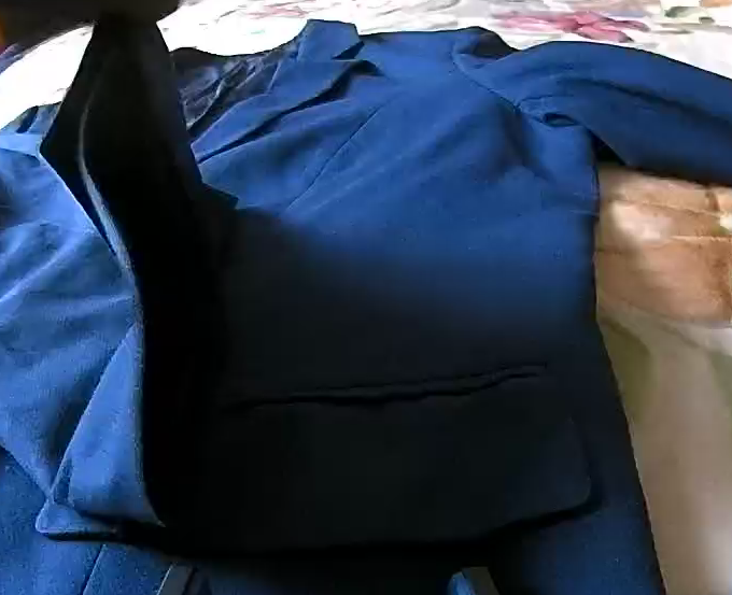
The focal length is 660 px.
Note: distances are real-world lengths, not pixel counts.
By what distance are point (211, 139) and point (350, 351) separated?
0.226 m

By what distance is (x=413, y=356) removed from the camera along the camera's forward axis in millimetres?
175

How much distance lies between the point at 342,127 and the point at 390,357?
0.189 meters

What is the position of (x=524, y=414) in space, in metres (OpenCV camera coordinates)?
(0.037, 0.027, 0.151)

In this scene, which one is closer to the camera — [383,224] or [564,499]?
[564,499]

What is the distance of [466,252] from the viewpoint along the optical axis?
0.214 metres

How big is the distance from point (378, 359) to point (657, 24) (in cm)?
46.7

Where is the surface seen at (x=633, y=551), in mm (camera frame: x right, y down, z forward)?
(53, 48, 115)

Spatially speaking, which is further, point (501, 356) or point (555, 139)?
point (555, 139)

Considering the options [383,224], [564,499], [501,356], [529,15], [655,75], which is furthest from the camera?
[529,15]

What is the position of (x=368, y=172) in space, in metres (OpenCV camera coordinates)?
(0.001, -0.053, 0.276)

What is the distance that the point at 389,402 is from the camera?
16.2 centimetres

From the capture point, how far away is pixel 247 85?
44.1cm

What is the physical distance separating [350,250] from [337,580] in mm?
125

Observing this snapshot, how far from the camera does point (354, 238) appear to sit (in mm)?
232

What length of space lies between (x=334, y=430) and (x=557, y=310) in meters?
0.072

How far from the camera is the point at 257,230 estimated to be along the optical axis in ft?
0.815

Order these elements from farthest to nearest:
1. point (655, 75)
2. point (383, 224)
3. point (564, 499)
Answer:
point (655, 75) > point (383, 224) > point (564, 499)

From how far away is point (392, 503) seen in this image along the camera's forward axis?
0.137 meters

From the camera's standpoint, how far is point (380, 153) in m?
0.292

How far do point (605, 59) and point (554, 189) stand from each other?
0.360 ft

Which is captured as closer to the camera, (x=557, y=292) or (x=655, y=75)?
(x=557, y=292)

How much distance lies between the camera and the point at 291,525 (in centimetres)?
13.6
